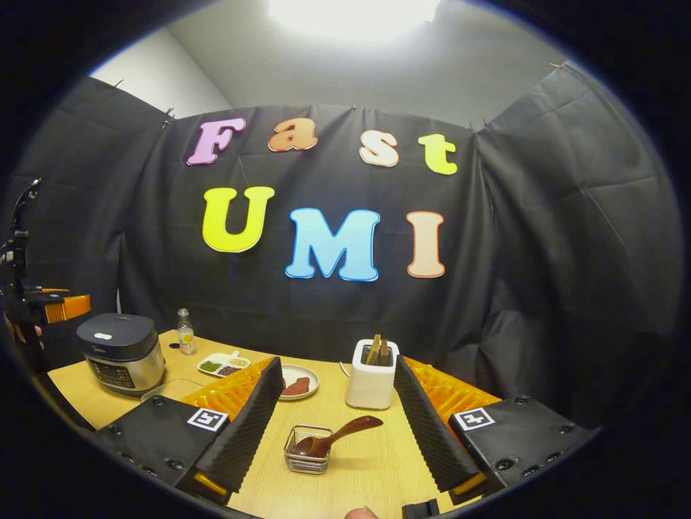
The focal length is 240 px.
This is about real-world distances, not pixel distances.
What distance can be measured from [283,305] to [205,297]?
364mm

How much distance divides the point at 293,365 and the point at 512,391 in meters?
0.784

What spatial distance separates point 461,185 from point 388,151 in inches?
16.34

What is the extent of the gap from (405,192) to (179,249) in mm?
1074

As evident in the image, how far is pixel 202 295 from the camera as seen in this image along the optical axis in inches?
33.72

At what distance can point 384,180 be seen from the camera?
0.975 metres

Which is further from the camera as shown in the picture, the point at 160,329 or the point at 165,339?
the point at 160,329

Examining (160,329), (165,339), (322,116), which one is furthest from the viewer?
(322,116)

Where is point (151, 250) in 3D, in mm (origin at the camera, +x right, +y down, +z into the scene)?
(-941, -58, 825)

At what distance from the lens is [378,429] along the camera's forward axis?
0.378 meters

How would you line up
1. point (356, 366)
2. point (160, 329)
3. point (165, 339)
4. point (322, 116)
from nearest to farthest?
point (356, 366) → point (165, 339) → point (160, 329) → point (322, 116)

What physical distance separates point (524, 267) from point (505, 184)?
1.428 ft

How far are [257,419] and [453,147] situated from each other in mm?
1406

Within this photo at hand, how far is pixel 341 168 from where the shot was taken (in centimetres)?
96.8

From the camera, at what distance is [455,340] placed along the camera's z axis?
86.1 centimetres

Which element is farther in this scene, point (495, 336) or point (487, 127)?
point (487, 127)

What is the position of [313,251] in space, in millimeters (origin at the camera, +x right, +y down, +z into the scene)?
(-127, -34, 905)

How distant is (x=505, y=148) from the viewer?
0.795 m

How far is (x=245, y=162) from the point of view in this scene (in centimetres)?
94.2

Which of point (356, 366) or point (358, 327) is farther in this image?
point (358, 327)

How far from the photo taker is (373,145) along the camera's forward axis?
996 mm

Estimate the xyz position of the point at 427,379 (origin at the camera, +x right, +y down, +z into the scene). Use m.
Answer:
(0.045, 0.074, 0.104)

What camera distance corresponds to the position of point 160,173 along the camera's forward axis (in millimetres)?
870
